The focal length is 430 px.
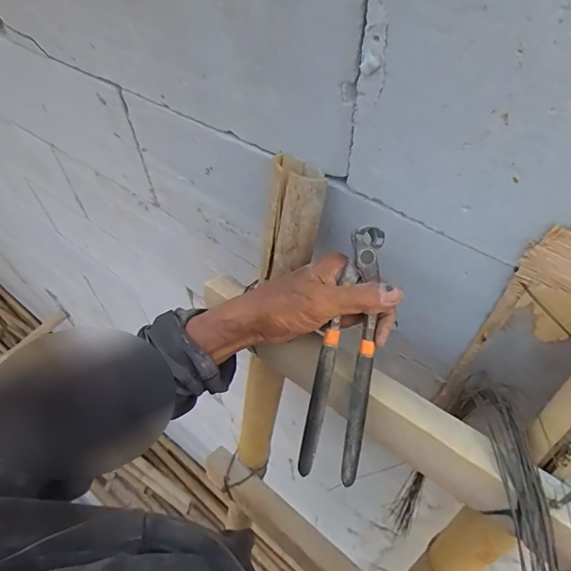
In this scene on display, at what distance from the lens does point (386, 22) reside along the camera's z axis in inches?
11.03

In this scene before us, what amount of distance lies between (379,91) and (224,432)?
115.8 cm

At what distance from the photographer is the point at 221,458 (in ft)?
2.282

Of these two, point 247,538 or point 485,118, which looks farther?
point 247,538

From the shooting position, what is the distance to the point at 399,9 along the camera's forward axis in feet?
0.885

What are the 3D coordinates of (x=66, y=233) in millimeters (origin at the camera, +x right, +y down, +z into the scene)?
(-581, -137, 1130)

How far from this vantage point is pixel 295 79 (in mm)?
374

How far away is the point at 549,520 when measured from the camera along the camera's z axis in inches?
11.89

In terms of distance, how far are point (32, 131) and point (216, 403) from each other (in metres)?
0.826

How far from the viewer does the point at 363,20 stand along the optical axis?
0.961ft

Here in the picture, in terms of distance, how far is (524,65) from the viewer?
246 millimetres

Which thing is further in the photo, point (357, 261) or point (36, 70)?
point (36, 70)

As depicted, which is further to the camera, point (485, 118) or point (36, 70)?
point (36, 70)

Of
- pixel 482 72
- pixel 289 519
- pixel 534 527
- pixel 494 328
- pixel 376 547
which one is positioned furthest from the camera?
pixel 376 547

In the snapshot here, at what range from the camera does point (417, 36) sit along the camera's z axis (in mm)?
273

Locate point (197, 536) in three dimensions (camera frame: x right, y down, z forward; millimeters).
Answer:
(-67, 191, 324)

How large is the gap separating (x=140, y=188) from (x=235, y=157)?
274 millimetres

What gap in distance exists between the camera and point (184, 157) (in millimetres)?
542

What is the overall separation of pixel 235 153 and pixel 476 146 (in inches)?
10.10

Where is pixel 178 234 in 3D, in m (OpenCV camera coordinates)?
(-0.178, -0.084, 0.705)

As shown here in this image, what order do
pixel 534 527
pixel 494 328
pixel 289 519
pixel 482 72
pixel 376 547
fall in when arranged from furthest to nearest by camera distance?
pixel 376 547 → pixel 289 519 → pixel 494 328 → pixel 534 527 → pixel 482 72

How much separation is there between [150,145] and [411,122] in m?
0.382

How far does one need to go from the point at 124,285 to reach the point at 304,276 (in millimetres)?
967
